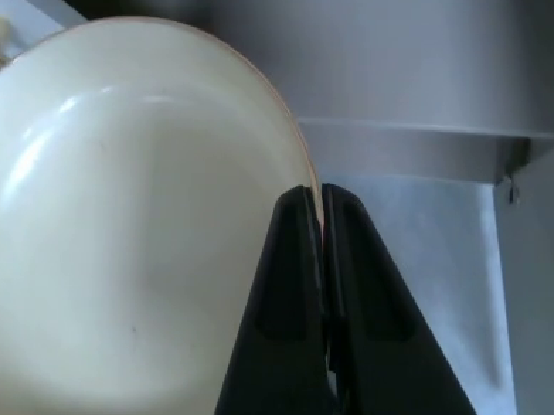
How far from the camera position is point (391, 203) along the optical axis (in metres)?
0.881

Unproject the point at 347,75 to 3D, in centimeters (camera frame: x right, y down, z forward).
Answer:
(6.9, -13.0, 45.8)

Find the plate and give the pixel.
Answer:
(101, 241)

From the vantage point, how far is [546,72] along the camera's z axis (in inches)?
16.36

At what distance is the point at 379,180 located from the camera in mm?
887

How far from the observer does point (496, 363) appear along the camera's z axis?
2.641 feet

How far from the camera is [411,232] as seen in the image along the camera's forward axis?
0.868 m

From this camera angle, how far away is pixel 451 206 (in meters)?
0.857

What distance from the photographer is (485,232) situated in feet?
2.749

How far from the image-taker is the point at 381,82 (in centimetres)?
45.5
